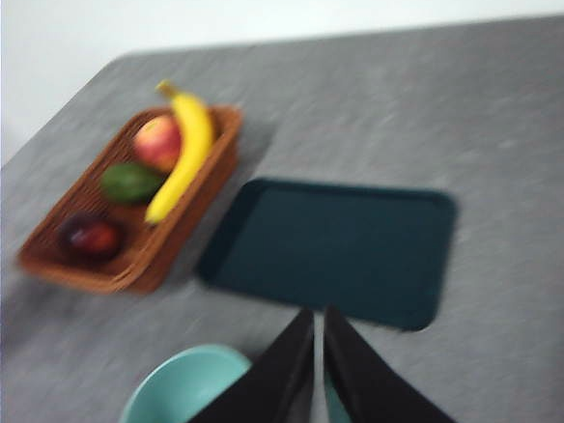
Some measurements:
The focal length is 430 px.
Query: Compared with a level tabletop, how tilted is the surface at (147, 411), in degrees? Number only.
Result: 62
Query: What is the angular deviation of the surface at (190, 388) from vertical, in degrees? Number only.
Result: 32
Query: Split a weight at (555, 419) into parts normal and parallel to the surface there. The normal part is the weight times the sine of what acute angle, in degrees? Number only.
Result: 90
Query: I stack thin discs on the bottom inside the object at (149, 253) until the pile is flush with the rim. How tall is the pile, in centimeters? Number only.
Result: 5.2
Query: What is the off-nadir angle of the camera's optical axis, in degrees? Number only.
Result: 46
